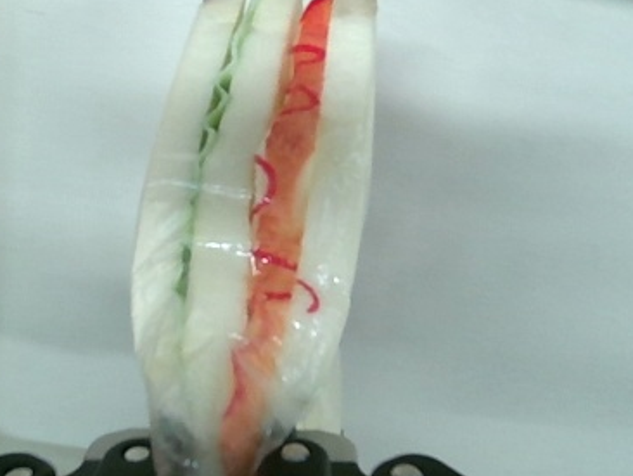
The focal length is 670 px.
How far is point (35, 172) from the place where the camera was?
0.271 metres

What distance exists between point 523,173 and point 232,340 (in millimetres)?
185

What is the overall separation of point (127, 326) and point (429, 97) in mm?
163

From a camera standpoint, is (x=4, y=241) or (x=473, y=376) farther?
(x=473, y=376)

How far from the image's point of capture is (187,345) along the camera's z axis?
0.129m

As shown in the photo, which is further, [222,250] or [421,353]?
[421,353]

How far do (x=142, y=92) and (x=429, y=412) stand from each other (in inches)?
7.54

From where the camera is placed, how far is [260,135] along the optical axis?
0.140 m

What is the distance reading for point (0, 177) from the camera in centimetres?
27.1

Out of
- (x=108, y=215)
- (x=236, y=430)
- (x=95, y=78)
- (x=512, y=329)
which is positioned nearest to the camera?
(x=236, y=430)

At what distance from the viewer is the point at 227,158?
0.139m

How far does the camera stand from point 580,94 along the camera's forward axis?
0.874 ft

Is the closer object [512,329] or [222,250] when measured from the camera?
[222,250]

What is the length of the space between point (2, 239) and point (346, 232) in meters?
0.201

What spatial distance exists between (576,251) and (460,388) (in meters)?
0.080

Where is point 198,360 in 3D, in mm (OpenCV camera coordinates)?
(-22, 23, 128)

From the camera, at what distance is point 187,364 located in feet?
0.420

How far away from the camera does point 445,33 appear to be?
256 millimetres

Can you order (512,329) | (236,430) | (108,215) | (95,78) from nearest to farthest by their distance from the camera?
1. (236,430)
2. (95,78)
3. (108,215)
4. (512,329)

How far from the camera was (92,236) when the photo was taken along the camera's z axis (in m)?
0.282

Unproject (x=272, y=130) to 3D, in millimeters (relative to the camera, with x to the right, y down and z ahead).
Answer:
(-9, -23, 141)

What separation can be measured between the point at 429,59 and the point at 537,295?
0.371 feet

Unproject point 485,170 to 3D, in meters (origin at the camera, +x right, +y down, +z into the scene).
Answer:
(0.069, -0.028, 0.276)
